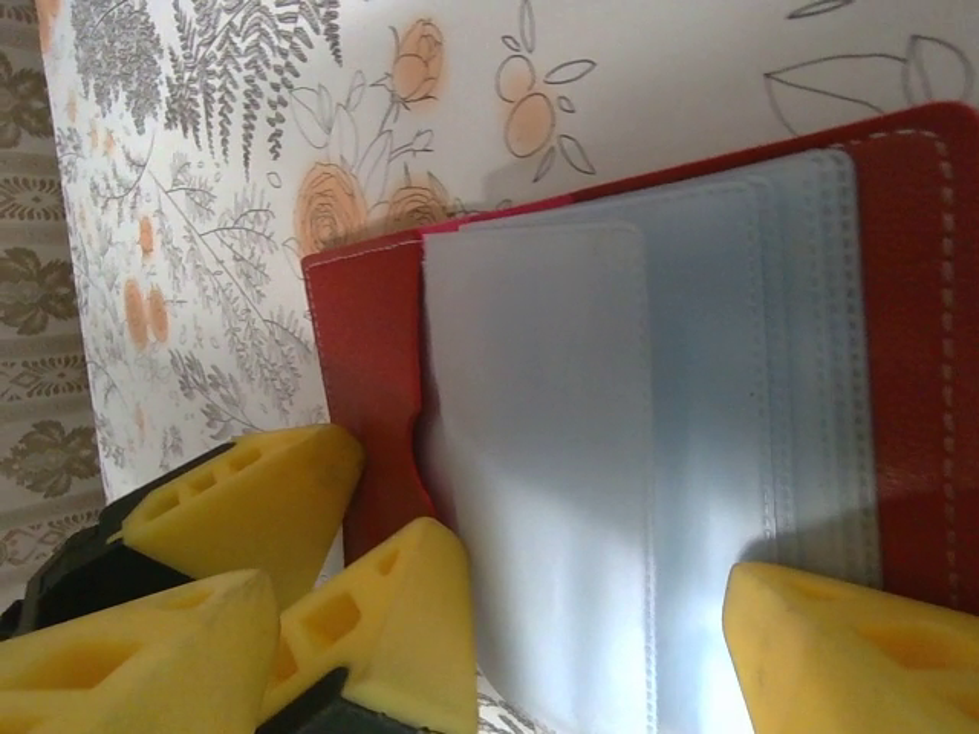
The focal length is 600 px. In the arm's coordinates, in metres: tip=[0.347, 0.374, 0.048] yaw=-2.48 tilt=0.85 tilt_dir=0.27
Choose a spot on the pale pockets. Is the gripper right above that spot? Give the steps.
Pale pockets: at (612, 461)
Spot straight below the gripper: (587, 549)
Gap right in the picture ≈ 0.005 m
Gap up in the picture ≈ 0.018 m
Picture right, in the arm's axes = (cos(yaw), sin(yaw)) = (cos(-2.48), sin(-2.48)) = (-0.789, -0.614)
Picture up, in the arm's axes = (-sin(yaw), cos(yaw)) = (0.614, -0.789)
Move = gap right × picture right + gap up × picture up = 0.005 × (-0.789, -0.614) + 0.018 × (0.614, -0.789) = (0.007, -0.017) m
Target = tip + move = (0.347, 0.374) + (0.007, -0.017) = (0.354, 0.357) m
Distance to move = √(0.007² + (-0.017)²) = 0.018 m
Lined up (within 0.02 m)? 0.018 < 0.02, so yes
